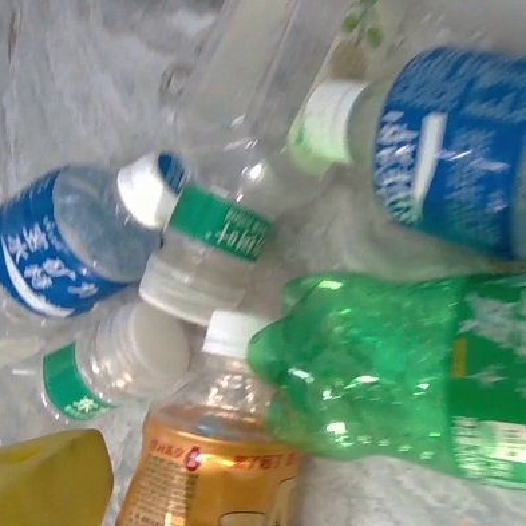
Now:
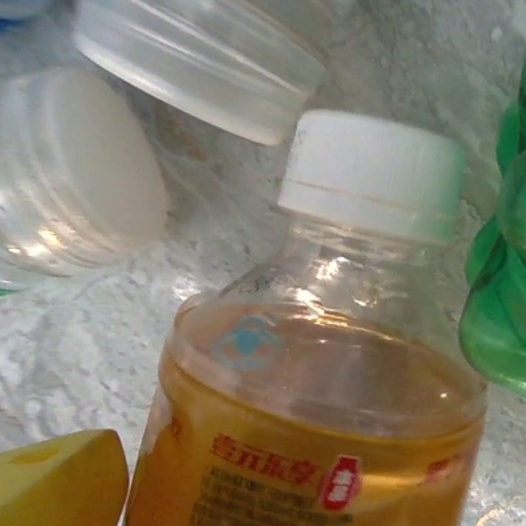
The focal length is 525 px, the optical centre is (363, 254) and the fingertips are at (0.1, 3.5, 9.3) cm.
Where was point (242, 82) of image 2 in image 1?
[204, 304]
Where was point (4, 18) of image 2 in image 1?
[122, 283]
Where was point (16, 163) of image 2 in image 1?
[116, 345]
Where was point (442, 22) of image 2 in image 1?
[312, 262]
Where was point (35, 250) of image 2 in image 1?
[121, 384]
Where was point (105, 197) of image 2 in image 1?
[153, 359]
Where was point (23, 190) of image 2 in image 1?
[118, 356]
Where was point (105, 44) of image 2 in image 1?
[149, 294]
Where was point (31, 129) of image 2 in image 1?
[123, 330]
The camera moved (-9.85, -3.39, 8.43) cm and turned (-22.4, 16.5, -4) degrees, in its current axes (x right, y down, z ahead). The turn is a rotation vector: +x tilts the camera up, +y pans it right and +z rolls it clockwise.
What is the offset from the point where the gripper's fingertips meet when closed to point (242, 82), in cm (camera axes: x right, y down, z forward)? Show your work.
Same point in image 1: (204, 304)
Lens distortion: small
With the camera's turn undone = (204, 304) rotated by (22.4, -16.5, 4) degrees = (6, 64)
Shift in x = 6 − 242 = -236 px
Pixels from centre = 6 − 363 = -357 px
Depth = (focal length × move right − pixels from centre × move ahead) ÷ shift = (525 × (-9.85) − (-357) × 8.43) ÷ (-236) = (-5171.25 − (-3009.51)) ÷ (-236) = -2161.74 ÷ (-236) = 9.2 cm
Right of the camera = (x − centre x) × depth ÷ focal length = (242 − 363) × 9.2 ÷ 525 = -2.1 cm
Down from the camera = (y − centre y) × depth ÷ focal length = (82 − 254) × 9.2 ÷ 525 = -3.0 cm
Offset = (right, down, depth) − fingertips = (-2.1, -3.0, 9.2) − (0.1, 3.5, 9.3) = (-2.2, -6.5, -0.1) cm
Would closing now pinch that exact spot? no
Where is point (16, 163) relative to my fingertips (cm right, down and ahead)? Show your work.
Same point in image 1: (116, 345)
Lens distortion: small
With the camera's turn undone = (116, 345) rotated by (22.4, -16.5, 4) degrees = (-112, 105)
Shift in x = -112 − 16 = -128 px
Pixels from centre = -112 − 363 = -475 px
Depth = (focal length × move right − pixels from centre × move ahead) ÷ shift = (525 × (-9.85) − (-475) × 8.43) ÷ (-128) = (-5171.25 − (-4004.25)) ÷ (-128) = -1167 ÷ (-128) = 9.1 cm
Right of the camera = (x − centre x) × depth ÷ focal length = (16 − 363) × 9.1 ÷ 525 = -6.0 cm
Down from the camera = (y − centre y) × depth ÷ focal length = (163 − 254) × 9.1 ÷ 525 = -1.6 cm
Offset = (right, down, depth) − fingertips = (-6.0, -1.6, 9.1) − (0.1, 3.5, 9.3) = (-6.1, -5.1, -0.2) cm
Would closing now pinch that exact spot? no
